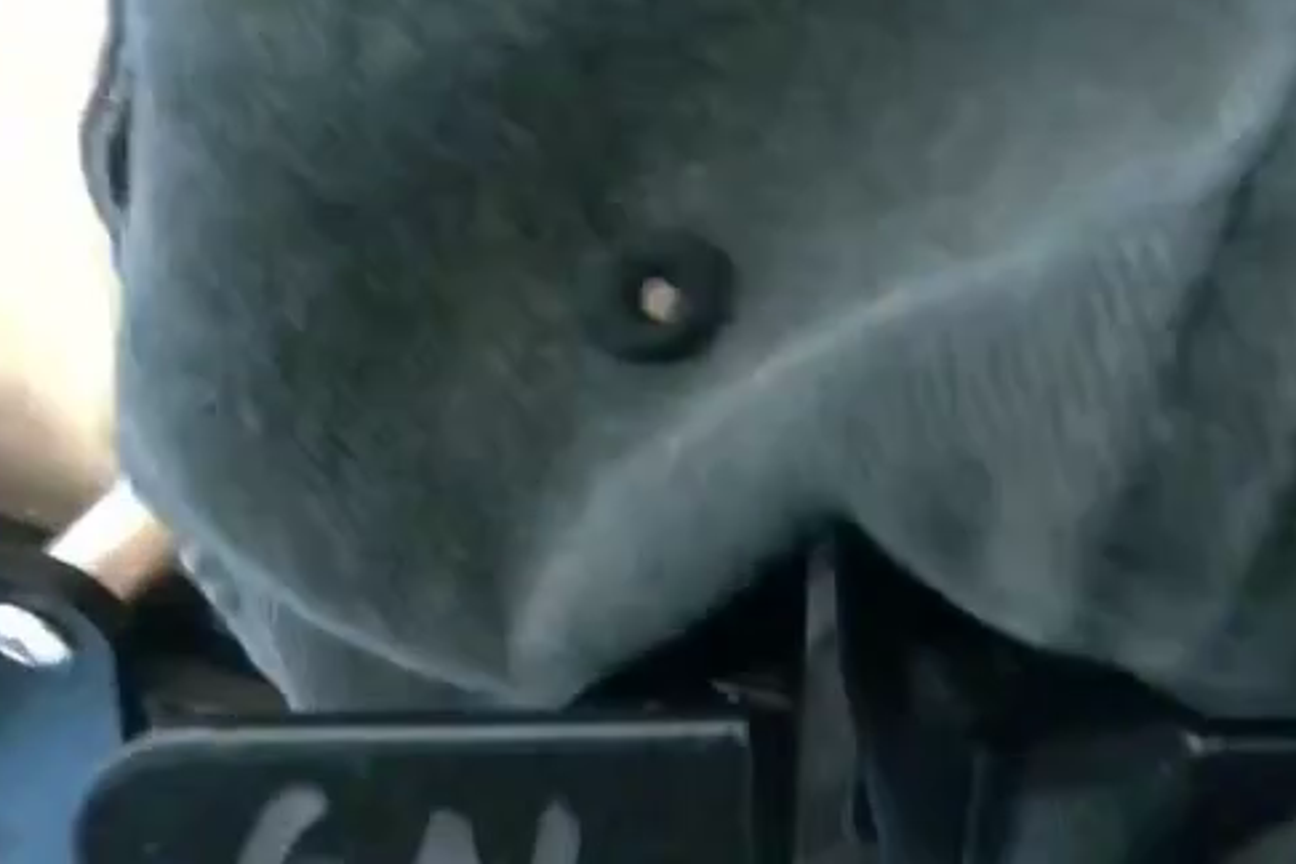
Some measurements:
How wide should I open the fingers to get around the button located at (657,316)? Something like 1.4 centimetres.
